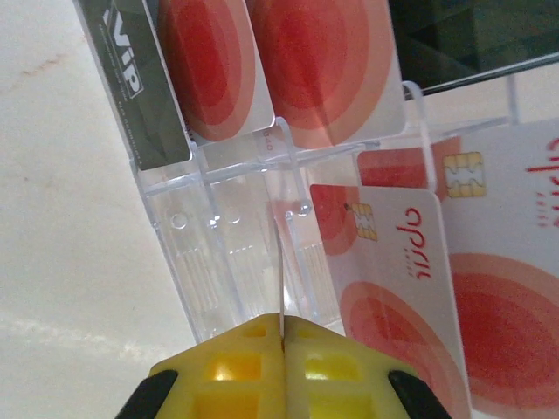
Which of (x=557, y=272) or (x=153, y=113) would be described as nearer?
(x=557, y=272)

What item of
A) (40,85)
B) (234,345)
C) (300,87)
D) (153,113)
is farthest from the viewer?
(40,85)

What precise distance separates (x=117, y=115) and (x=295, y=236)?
0.322ft

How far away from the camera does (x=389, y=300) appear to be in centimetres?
10.2

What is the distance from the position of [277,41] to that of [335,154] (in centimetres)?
3.6

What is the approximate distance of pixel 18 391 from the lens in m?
0.162

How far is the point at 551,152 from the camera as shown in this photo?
0.071m

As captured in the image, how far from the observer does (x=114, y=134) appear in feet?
0.493

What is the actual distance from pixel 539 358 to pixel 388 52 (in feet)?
0.276

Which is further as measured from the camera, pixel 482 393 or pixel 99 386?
pixel 99 386

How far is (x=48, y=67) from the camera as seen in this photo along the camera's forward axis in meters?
0.141

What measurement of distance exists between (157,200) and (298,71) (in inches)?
3.76

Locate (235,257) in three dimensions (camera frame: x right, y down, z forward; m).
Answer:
(-0.021, 0.023, 0.170)

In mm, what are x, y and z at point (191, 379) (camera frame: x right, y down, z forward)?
(-16, 31, 62)

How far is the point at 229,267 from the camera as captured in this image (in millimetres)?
171

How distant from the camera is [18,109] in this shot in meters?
0.141

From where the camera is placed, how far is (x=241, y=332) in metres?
0.080

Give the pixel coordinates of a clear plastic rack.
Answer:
(202,263)
